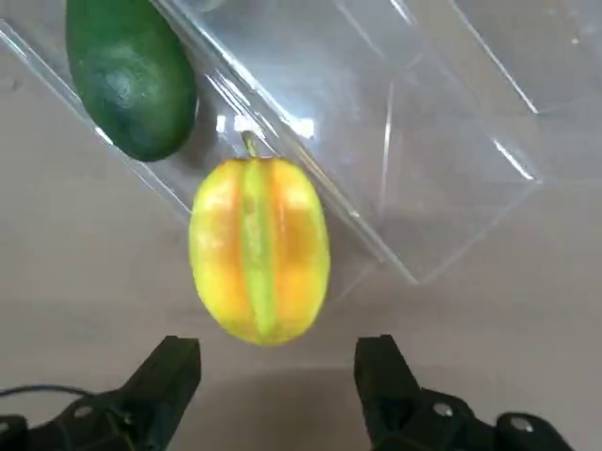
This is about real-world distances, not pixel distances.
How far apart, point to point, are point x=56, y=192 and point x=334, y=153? approximately 0.197 m
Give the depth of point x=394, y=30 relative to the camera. approximately 0.242 m
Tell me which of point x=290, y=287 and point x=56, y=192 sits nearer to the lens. point x=290, y=287
